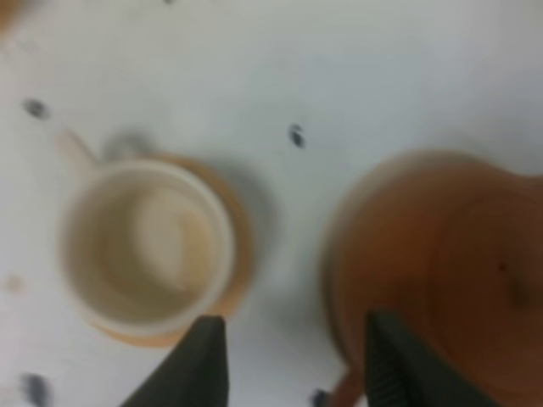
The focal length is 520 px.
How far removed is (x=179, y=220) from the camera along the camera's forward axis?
0.625 ft

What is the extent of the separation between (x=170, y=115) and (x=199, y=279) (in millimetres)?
67

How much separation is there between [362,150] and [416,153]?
0.024 m

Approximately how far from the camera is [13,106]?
0.648ft

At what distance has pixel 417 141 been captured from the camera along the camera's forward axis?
0.732 feet

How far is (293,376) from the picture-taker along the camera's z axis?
206 mm

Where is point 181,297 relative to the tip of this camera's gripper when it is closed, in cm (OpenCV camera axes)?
(-3.5, 0.3, 6.5)

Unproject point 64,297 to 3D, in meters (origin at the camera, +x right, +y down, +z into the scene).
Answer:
(-0.077, 0.034, 0.193)

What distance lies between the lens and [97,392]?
0.631ft

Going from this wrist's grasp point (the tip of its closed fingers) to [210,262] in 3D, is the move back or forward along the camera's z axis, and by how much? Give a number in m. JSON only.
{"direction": "forward", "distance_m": 0.064}

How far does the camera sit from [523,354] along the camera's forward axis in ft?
0.508

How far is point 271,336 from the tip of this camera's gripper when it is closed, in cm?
8.8

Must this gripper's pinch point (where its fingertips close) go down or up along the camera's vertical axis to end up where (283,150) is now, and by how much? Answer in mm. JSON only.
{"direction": "up", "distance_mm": 52}

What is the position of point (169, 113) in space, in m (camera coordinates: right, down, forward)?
(-0.041, -0.036, 0.206)

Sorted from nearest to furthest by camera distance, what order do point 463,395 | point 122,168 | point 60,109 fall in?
1. point 463,395
2. point 122,168
3. point 60,109

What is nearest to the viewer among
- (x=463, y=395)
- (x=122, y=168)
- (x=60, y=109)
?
(x=463, y=395)

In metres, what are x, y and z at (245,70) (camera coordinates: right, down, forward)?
(-0.011, -0.055, 0.213)

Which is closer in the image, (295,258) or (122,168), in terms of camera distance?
(122,168)

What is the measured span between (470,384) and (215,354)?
0.047 meters

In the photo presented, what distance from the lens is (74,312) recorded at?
0.632 feet

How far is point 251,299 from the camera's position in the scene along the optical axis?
0.672 feet

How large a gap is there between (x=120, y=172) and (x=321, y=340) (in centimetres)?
10.4

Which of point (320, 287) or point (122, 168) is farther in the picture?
point (320, 287)

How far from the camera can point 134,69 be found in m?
0.205

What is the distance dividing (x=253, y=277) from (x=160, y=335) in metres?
0.041
